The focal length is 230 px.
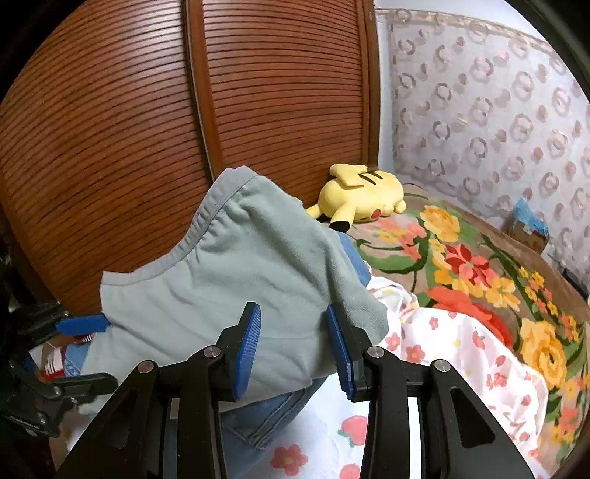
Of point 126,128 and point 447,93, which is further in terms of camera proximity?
point 447,93

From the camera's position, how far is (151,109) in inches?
17.11

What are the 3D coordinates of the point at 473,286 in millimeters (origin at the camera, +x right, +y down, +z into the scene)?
(556, 107, 565)

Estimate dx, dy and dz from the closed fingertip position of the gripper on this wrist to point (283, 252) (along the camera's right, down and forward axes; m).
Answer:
(-0.008, -0.036, 0.015)

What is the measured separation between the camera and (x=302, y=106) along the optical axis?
0.674 metres

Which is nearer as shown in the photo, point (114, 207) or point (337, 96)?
point (114, 207)

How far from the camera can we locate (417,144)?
148.5 cm

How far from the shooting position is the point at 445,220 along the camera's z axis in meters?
0.823

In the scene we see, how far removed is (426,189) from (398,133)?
20.12 inches

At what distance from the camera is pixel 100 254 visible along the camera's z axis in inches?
20.31

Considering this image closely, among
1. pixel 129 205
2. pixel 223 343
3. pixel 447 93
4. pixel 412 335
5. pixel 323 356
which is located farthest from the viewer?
pixel 447 93

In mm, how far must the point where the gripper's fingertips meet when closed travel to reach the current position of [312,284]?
20

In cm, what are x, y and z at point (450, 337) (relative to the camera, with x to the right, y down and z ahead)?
(32.4, 17.8, 38.3)

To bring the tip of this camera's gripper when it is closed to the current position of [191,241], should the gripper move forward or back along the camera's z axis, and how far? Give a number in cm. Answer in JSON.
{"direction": "forward", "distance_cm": 3.2}

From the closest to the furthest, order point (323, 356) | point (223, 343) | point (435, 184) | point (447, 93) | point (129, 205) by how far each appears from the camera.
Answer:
point (223, 343), point (323, 356), point (129, 205), point (447, 93), point (435, 184)

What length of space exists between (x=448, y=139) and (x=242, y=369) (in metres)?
1.825

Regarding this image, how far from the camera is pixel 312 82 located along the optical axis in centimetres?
64.1

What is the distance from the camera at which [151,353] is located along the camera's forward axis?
0.121 m

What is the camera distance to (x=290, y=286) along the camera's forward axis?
0.444ft

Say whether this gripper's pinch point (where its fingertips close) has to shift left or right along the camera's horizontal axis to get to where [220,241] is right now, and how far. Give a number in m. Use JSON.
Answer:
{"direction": "left", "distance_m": 0.052}

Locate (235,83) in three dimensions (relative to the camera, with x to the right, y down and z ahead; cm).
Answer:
(-16.9, -47.3, 50.7)

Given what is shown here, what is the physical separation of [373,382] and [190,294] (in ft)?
0.403

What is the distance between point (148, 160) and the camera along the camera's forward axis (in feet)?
1.654

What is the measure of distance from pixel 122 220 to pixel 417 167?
1911mm

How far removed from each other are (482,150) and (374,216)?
113.3cm

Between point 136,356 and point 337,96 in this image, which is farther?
point 337,96

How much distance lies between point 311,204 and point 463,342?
29.53 inches
